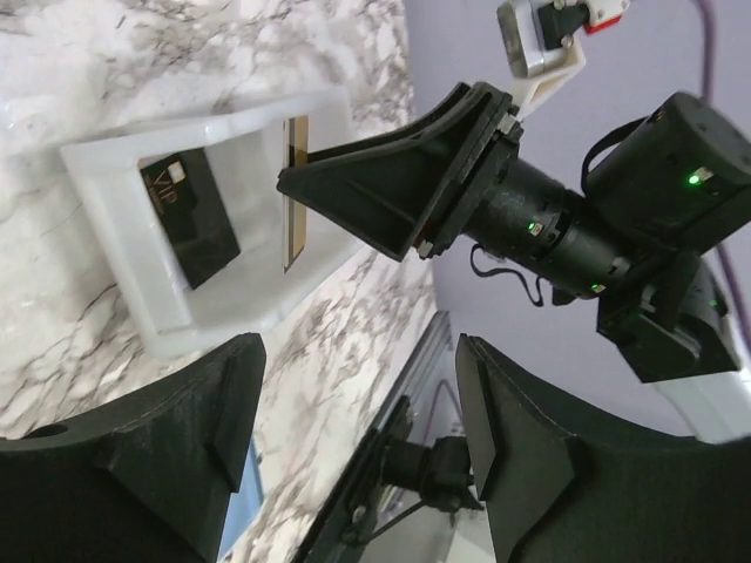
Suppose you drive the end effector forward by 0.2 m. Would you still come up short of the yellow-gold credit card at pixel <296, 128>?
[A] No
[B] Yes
[A]
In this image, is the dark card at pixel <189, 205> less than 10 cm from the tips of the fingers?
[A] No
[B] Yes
[A]
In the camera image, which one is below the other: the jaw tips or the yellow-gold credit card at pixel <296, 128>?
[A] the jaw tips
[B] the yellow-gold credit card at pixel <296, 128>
[A]
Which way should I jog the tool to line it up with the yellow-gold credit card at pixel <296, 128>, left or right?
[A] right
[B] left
[B]
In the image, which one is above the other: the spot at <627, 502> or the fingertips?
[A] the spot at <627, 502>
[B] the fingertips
[B]
